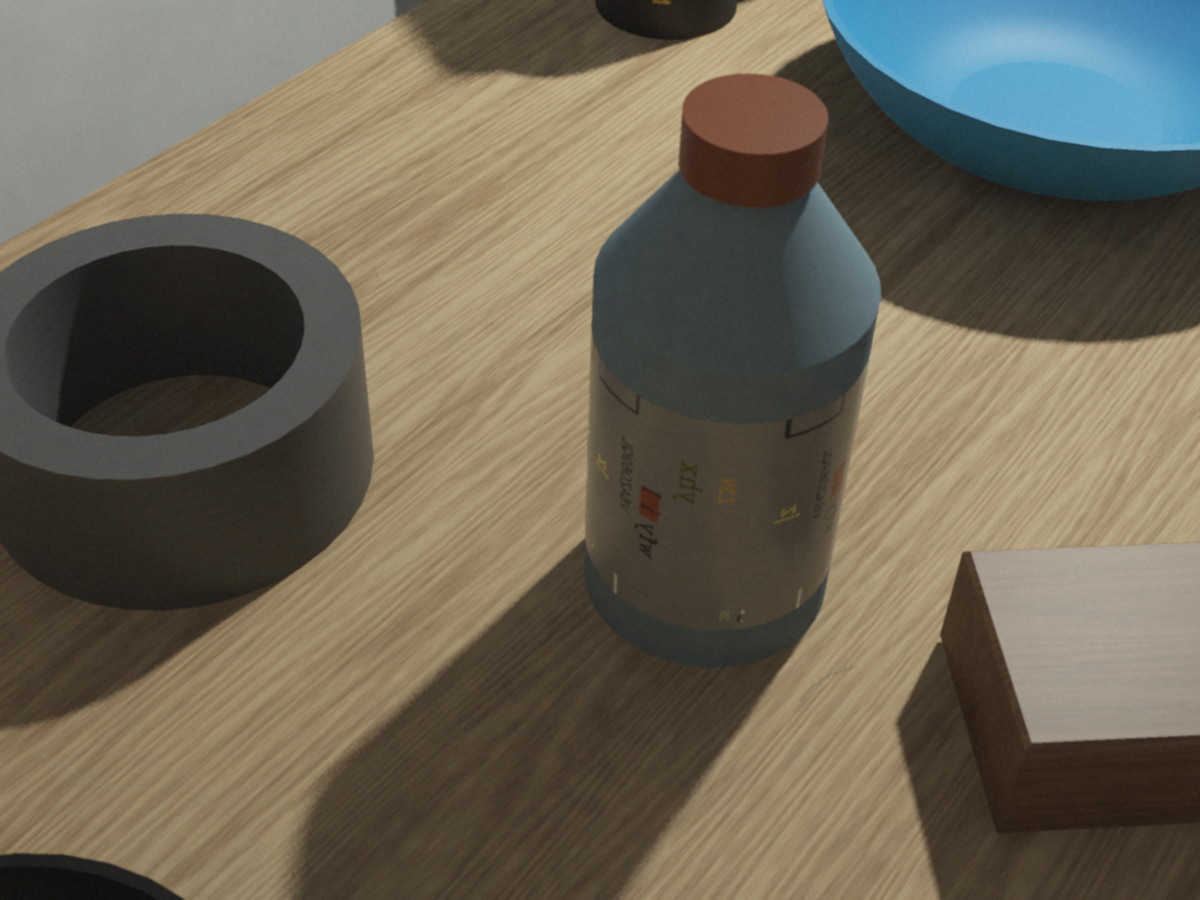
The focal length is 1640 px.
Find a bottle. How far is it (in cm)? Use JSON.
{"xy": [726, 385], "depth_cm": 34.6}
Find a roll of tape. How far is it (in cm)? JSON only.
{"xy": [203, 481], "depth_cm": 39.3}
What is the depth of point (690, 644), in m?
0.407
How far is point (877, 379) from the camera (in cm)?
49.3
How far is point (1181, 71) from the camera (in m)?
0.604
